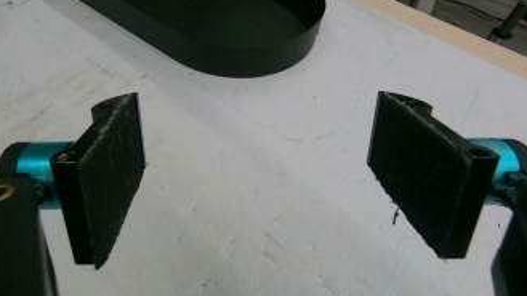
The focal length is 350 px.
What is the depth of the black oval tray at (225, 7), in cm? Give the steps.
True size ≈ 19.9 cm
Edges: (96, 9), (324, 9)
Size in the image = 324 − 96 = 228 px
Distance from the camera = focal length × true size / size in the image = 350 × 19.9 / 228 = 30.5 cm
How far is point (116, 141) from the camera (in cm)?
9.1
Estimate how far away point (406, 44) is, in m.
0.318
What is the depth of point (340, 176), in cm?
22.1
